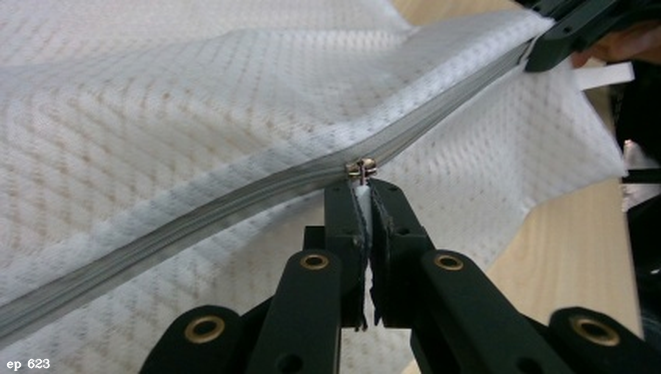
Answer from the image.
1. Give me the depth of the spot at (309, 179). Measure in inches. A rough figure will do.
It's 4 inches away.
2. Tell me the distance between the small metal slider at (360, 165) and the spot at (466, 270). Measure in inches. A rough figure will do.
About 2 inches.
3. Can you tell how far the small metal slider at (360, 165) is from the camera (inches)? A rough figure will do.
Estimated at 4 inches.
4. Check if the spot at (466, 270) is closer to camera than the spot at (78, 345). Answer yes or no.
yes
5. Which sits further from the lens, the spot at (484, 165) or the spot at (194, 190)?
The more distant is the spot at (484, 165).
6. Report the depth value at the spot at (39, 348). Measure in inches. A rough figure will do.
It's about 4 inches away.
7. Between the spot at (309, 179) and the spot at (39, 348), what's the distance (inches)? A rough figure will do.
The distance is about 3 inches.
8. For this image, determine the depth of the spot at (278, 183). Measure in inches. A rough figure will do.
4 inches, roughly.
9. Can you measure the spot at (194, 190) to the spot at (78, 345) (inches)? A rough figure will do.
Roughly 2 inches in a straight line.
